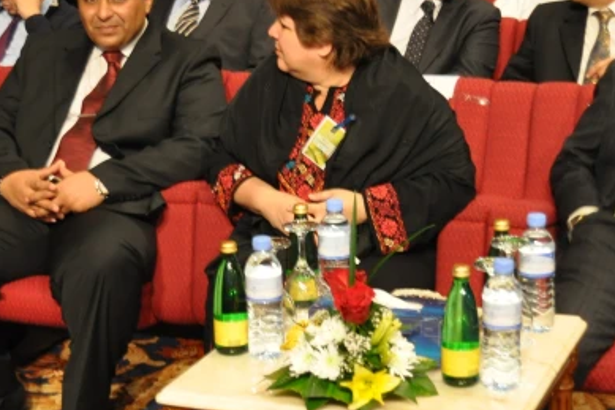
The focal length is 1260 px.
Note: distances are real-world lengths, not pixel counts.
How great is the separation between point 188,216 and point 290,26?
0.63 m

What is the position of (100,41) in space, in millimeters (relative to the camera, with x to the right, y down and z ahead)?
(-584, -459, 3517)

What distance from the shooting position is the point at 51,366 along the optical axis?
3748mm

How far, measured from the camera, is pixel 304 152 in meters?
3.05

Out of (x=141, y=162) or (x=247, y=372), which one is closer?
(x=247, y=372)

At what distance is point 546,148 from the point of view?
129 inches

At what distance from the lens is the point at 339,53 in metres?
2.99

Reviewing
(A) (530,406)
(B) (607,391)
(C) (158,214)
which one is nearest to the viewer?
(A) (530,406)

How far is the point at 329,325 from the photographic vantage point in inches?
82.3

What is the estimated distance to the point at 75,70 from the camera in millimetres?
3587

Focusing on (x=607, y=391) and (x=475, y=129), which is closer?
(x=607, y=391)

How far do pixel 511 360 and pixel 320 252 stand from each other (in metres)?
0.50

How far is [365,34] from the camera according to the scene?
2.99m

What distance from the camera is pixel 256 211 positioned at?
3060 mm

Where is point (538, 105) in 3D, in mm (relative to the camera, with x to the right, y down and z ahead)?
(602, -261, 3313)

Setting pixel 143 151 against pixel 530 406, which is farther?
pixel 143 151

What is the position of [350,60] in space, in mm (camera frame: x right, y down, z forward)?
(102, -345, 3016)

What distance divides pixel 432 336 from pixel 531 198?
3.52 feet

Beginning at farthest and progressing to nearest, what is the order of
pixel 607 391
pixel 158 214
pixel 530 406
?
pixel 158 214, pixel 607 391, pixel 530 406

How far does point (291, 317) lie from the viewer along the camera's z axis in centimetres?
245

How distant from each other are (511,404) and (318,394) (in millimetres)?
315

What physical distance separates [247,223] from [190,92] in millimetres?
537

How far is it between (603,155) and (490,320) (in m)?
1.10
